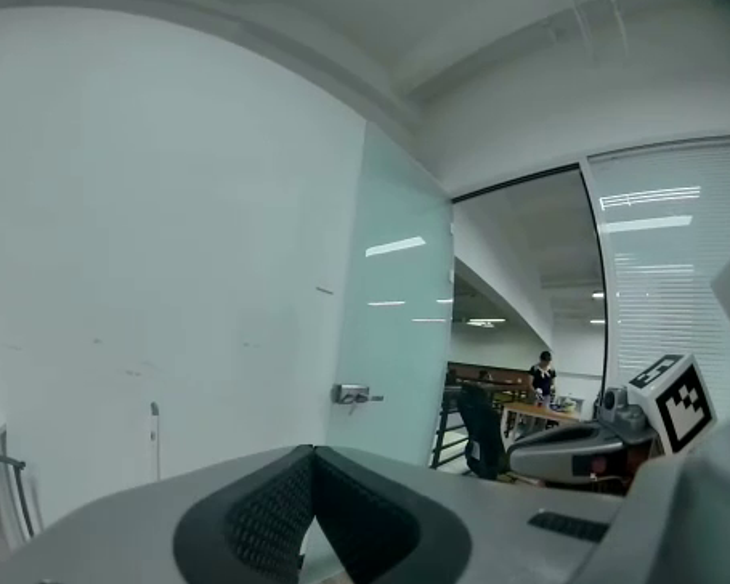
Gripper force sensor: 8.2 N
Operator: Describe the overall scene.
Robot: A wide-angle view shows a room with a large pale wall and a glass door standing open. Through the doorway there is an office-like area with a chair, a wooden table and someone in dark clothing. Parts of the gripper fill the bottom of the view, and a block with a black and white marker is on the right.
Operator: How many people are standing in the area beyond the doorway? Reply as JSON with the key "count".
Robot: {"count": 1}
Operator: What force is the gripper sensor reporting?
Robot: 8.2 N
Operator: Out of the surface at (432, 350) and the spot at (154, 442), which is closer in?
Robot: The spot at (154, 442)
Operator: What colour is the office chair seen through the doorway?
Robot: The office chair is black.
